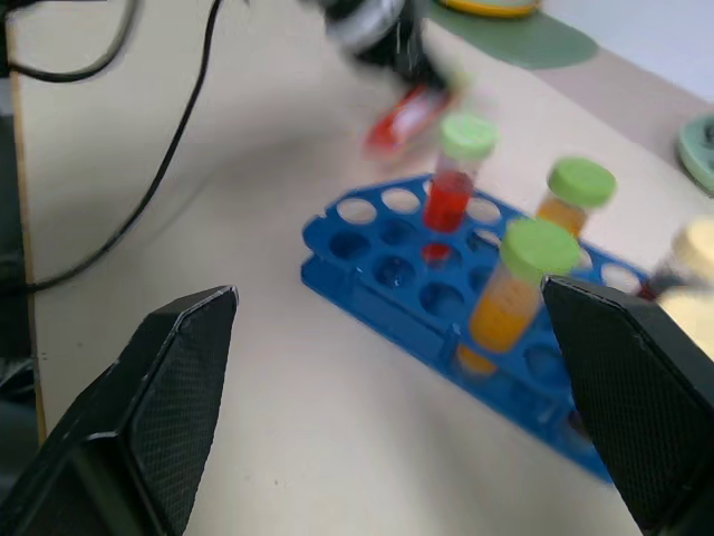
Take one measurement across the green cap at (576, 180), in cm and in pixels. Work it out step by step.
Physical span ~ 3.2 cm
Edges: (554, 169), (609, 197)
Apparent span = sqrt((609 - 554)**2 + (197 - 169)**2) = 62 px
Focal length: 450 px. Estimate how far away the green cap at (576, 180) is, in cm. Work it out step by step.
Distance from the camera = focal length * physical span / apparent span = 450 * 3.2 / 62 = 23.2 cm
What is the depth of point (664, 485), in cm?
6.4
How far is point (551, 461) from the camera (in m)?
0.25
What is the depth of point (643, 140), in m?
0.50
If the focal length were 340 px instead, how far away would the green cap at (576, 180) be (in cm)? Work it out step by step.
Distance from the camera = focal length * physical span / apparent span = 340 * 3.2 / 62 = 17.5 cm
